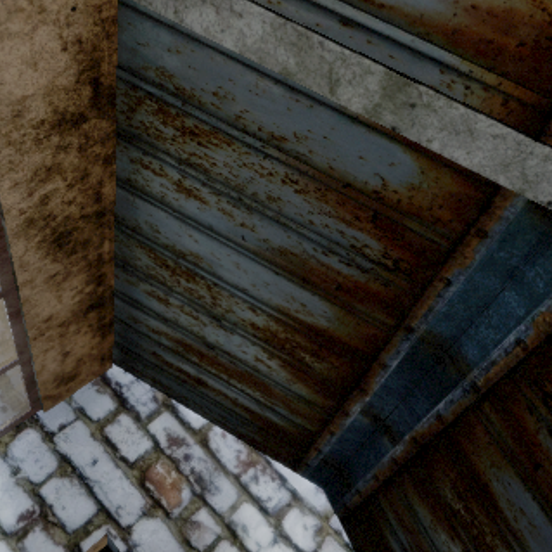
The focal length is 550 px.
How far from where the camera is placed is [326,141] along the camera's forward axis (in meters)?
2.05

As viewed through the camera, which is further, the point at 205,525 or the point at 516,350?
the point at 205,525

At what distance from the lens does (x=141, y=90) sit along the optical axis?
7.58 ft

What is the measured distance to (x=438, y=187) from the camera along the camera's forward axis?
1966 millimetres

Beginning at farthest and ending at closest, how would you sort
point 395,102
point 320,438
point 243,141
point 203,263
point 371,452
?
1. point 320,438
2. point 371,452
3. point 203,263
4. point 243,141
5. point 395,102

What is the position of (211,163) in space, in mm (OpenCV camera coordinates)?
(-277, -506, 2414)

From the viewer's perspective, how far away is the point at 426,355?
2636mm

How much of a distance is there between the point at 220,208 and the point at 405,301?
3.12 feet

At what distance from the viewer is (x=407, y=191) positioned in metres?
2.04

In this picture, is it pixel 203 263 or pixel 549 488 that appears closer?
pixel 549 488

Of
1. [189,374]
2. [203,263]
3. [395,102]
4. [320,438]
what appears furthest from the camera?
[189,374]

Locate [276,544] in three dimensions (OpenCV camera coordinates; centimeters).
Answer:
(1, 177, 390)

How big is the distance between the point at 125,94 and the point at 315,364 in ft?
5.62

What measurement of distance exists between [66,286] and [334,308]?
4.96 feet

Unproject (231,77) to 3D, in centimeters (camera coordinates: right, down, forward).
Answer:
(-17, -76, 205)

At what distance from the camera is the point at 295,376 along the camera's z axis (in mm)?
3298

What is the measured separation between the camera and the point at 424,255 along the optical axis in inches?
87.2

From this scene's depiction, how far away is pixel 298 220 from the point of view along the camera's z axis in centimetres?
241

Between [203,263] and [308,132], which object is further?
[203,263]

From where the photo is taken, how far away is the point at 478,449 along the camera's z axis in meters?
2.56

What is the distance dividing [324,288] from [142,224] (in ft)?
3.43

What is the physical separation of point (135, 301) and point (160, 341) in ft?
1.20

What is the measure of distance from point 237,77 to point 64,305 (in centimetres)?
186
